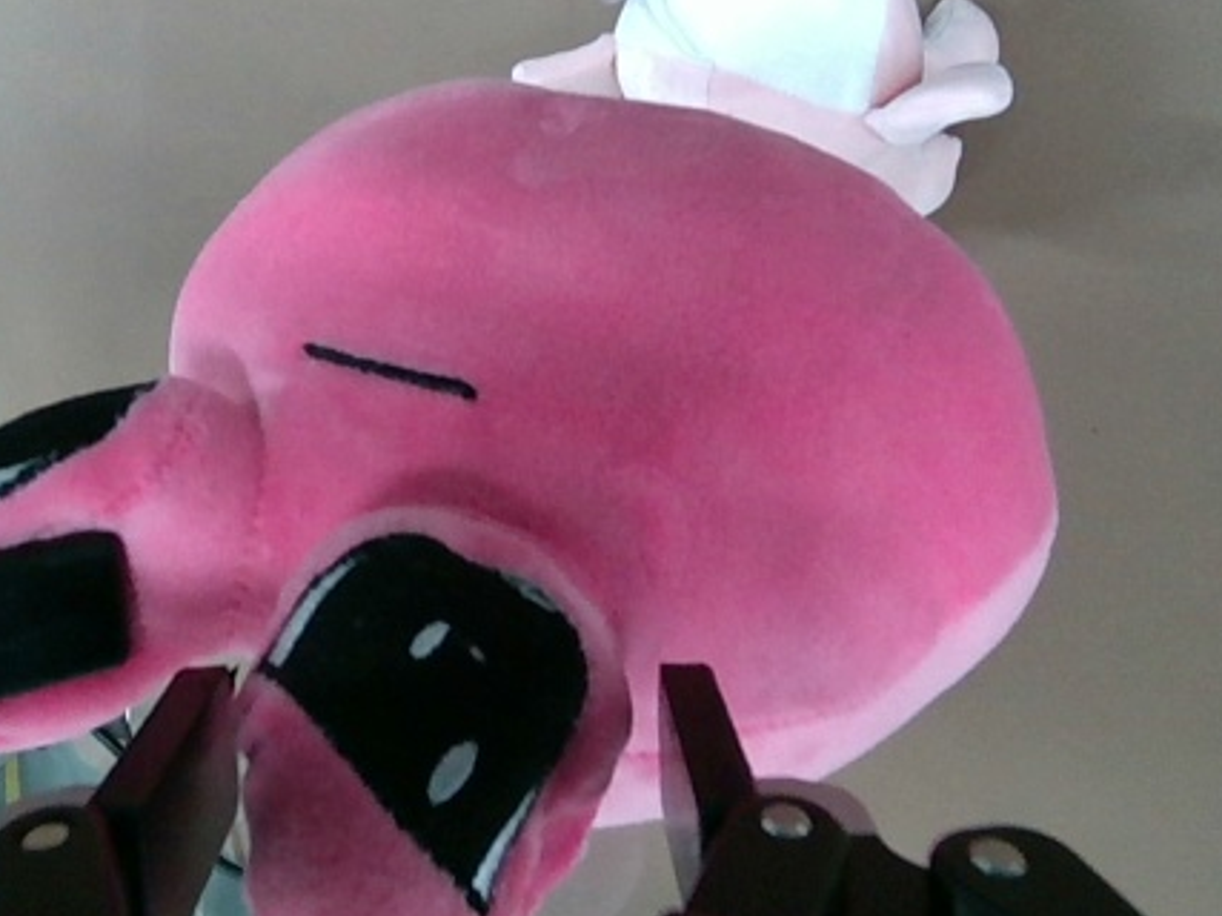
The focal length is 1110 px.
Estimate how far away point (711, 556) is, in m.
0.16
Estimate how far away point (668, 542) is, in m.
0.16
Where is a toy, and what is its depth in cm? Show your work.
Position in the image: (556, 396)
Edge pixels: (226, 224), (651, 746)
Size in pixels = √((651 − 226)² + (746 − 224)²) = 673 px
Physical size ≈ 10.5 cm
Depth = focal length × physical size ÷ size in pixels = 1110 × 10.5 ÷ 673 = 17.3 cm
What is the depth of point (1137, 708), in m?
0.49
